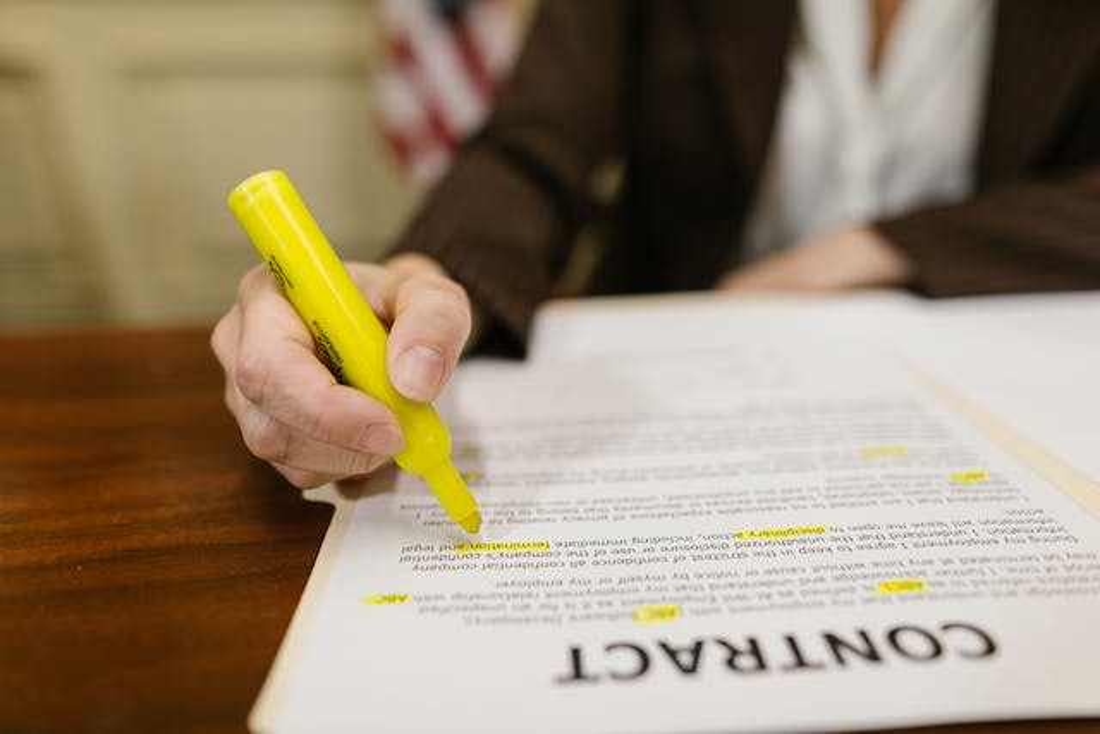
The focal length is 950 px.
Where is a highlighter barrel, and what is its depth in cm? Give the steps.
Location: (346, 325)
Opposite edges: (250, 177), (476, 528)
Apparent size = sqrt((476 - 250)**2 + (528 - 177)**2) = 417 px
Actual size ~ 11.8 cm
Distance = focal length * actual size / apparent size = 950 * 11.8 / 417 = 26.9 cm
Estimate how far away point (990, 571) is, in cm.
25.3
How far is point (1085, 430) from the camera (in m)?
0.328
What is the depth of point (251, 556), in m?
0.279
